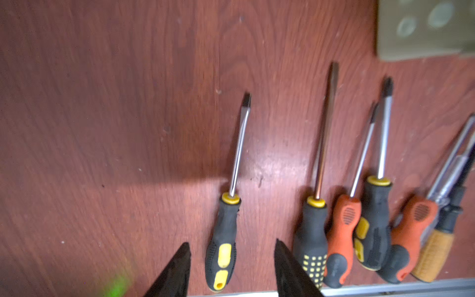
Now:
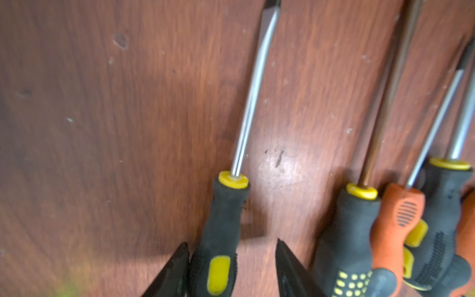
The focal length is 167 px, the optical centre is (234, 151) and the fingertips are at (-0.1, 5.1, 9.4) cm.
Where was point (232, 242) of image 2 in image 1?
[232, 236]
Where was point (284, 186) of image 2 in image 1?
[265, 199]
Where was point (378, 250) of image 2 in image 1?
[333, 241]
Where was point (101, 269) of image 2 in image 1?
[153, 254]
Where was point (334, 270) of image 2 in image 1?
[301, 254]
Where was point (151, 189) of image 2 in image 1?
[182, 204]
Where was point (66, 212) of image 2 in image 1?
[135, 220]
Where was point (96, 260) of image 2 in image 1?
[150, 248]
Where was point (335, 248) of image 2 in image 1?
[301, 239]
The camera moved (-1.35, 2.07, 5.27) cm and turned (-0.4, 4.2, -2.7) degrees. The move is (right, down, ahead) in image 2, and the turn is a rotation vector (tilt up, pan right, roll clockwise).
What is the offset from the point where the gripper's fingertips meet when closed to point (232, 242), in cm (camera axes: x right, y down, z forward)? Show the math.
Same point in image 1: (232, 236)
Lens distortion: small
Without the rotation = (232, 236) rotated by (0.4, -4.2, 2.7) degrees = (216, 234)
Parallax in x = 216 − 232 = -16 px
Pixels from centre = 216 − 234 = -18 px
Depth = (focal length × move right − pixels from centre × move ahead) / parallax = (167 × (-1.35) − (-18) × 5.27) / (-16) = (-225.45 − (-94.86)) / (-16) = -130.59 / (-16) = 8.2 cm
Right of the camera ≈ -0.1 cm
Down from the camera ≈ 4.1 cm
Offset = (right, down, depth) − fingertips = (-0.1, 4.1, 8.2) − (-0.1, 5.1, 9.4) = (0.0, -1.0, -1.2) cm
Between the fingers? maybe
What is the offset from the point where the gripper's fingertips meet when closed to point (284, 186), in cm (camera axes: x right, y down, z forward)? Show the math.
Same point in image 1: (265, 199)
Lens distortion: small
Without the rotation = (265, 199) rotated by (0.4, -4.2, 2.7) degrees = (250, 198)
Parallax in x = 250 − 284 = -34 px
Pixels from centre = 250 − 234 = 16 px
Depth = (focal length × move right − pixels from centre × move ahead) / parallax = (167 × (-1.35) − 16 × 5.27) / (-34) = (-225.45 − 84.32) / (-34) = -309.77 / (-34) = 9.1 cm
Right of the camera = (x − centre x) × depth / focal length = (284 − 234) × 9.1 / 167 = 2.7 cm
Down from the camera = (y − centre y) × depth / focal length = (186 − 151) × 9.1 / 167 = 1.9 cm
Offset = (right, down, depth) − fingertips = (2.7, 1.9, 9.1) − (-0.1, 5.1, 9.4) = (2.8, -3.2, -0.3) cm
Between the fingers? no
